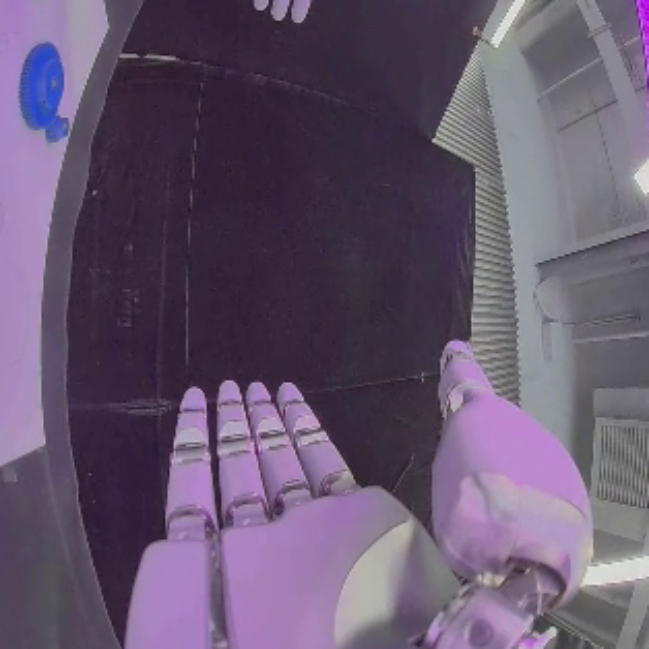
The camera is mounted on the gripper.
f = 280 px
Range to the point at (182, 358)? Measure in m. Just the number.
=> 0.655
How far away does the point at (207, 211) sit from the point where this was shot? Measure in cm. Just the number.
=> 67.7
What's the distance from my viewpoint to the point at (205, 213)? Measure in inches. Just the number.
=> 26.6
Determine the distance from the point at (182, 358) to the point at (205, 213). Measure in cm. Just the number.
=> 29.7
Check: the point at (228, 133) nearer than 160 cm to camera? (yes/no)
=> yes
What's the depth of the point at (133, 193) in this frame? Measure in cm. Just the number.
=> 60.6
